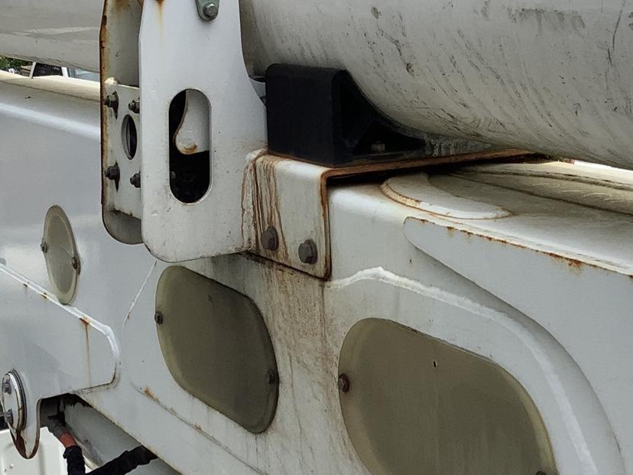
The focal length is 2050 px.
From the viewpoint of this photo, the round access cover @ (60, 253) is 4.13 metres away.
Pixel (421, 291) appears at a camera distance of 3.02 metres.
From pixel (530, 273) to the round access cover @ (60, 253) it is 1.52 metres.
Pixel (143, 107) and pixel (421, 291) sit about 0.60 metres from each other.
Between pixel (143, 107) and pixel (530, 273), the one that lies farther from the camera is pixel (143, 107).
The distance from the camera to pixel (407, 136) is 3.34 metres.
